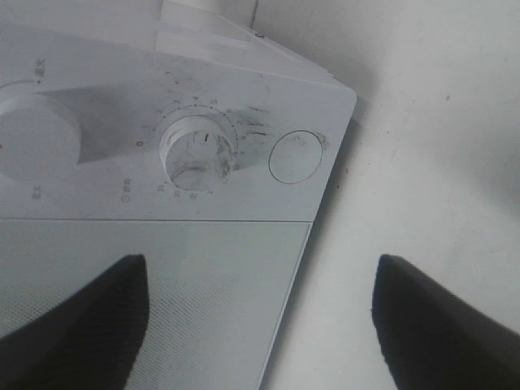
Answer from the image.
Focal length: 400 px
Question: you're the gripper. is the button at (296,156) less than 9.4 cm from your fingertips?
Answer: No.

